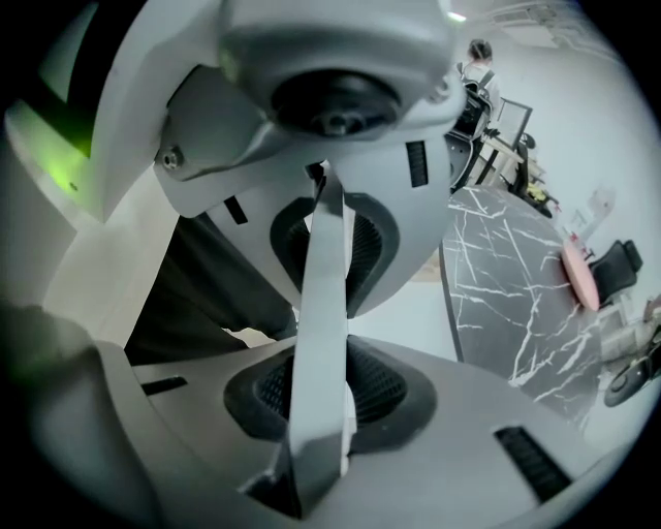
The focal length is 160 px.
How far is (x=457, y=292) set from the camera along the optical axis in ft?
0.618

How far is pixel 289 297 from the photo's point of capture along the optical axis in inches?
4.37

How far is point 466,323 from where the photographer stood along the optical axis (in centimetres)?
16.4
